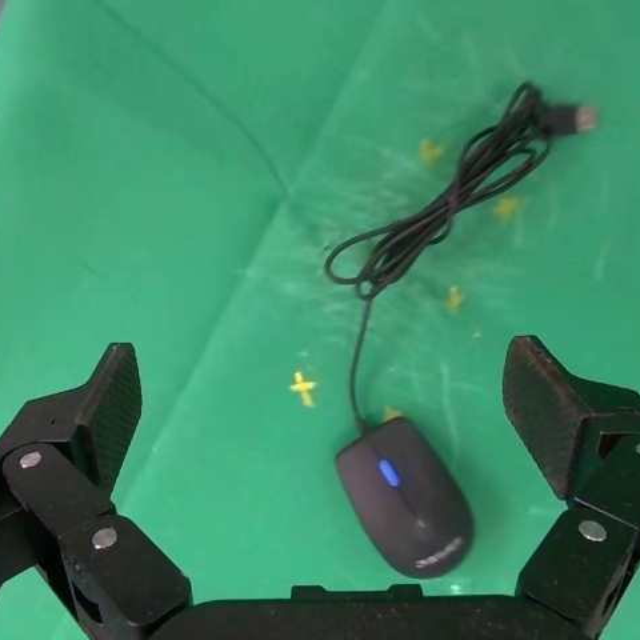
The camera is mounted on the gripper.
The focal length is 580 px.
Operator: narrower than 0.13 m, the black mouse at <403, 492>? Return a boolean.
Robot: true
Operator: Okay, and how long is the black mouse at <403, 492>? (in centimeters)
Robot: 9.6
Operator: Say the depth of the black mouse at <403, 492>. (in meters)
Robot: 0.336
